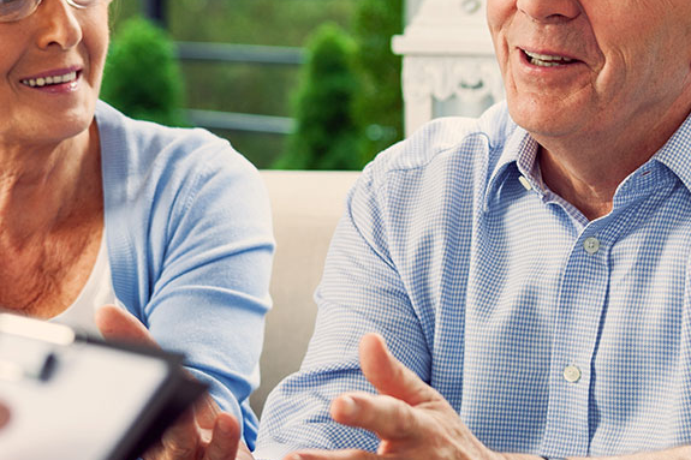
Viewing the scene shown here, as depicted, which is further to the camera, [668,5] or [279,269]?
[279,269]

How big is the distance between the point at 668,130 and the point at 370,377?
599 mm

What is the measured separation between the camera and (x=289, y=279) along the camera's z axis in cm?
208

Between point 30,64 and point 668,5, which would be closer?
point 668,5

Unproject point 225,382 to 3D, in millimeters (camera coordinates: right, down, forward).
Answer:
(-143, 181, 1742)

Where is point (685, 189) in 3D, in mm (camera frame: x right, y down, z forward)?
(357, -43, 1571)

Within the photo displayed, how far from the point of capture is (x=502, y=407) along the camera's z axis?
1596 mm

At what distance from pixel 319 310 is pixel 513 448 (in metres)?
0.31

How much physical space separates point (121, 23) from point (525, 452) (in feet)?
27.6

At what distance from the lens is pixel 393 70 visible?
605 cm

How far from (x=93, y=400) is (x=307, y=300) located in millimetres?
1178

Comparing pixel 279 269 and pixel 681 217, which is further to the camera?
pixel 279 269

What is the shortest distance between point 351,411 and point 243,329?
708mm

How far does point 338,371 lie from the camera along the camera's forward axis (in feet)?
5.27

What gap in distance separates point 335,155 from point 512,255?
5.84 meters

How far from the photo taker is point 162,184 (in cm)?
187

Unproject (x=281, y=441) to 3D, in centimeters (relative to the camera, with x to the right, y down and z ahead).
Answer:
(-7, 23, 160)

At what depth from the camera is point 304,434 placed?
158 centimetres

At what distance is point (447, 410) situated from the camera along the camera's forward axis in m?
1.19

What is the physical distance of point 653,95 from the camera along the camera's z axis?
5.17 feet

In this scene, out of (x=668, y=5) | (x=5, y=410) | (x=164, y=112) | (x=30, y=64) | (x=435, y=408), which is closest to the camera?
(x=5, y=410)

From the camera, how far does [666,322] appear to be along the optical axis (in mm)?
1535

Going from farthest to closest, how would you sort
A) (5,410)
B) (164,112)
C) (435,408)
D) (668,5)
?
1. (164,112)
2. (668,5)
3. (435,408)
4. (5,410)
